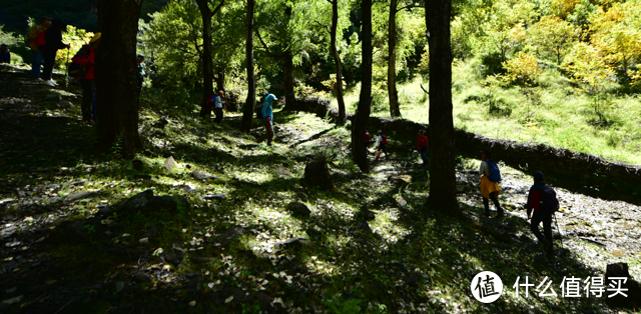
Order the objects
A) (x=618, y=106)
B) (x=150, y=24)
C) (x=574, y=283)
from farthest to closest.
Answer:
(x=150, y=24) → (x=618, y=106) → (x=574, y=283)

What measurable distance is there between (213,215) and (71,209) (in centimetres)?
172

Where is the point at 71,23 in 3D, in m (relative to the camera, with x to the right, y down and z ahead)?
(-40.06, -21.52, 45.94)

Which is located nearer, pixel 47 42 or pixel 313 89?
pixel 47 42

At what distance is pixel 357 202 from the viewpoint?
7148mm

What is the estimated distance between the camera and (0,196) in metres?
3.65

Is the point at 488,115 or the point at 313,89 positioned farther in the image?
the point at 313,89

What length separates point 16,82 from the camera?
8805 millimetres

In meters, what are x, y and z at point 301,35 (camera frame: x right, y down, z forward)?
(-1.35, -8.83, 20.72)

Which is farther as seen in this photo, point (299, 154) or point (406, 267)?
point (299, 154)

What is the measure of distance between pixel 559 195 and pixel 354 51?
637 inches

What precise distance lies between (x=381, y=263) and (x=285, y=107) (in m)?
22.2

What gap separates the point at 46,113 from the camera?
6.71 m

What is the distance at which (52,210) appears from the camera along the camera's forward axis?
3580mm

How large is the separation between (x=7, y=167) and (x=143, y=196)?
251 cm

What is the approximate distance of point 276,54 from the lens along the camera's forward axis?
2309 centimetres

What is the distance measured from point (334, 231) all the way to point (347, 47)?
2123 cm

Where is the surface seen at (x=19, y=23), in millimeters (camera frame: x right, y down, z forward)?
(-48939, -21742, 46406)

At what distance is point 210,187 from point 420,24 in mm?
27014

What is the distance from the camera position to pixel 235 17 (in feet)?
63.7

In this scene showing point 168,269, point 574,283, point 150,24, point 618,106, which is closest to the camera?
point 168,269

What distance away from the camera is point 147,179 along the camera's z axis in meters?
5.02

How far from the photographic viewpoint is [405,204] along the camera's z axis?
25.3ft
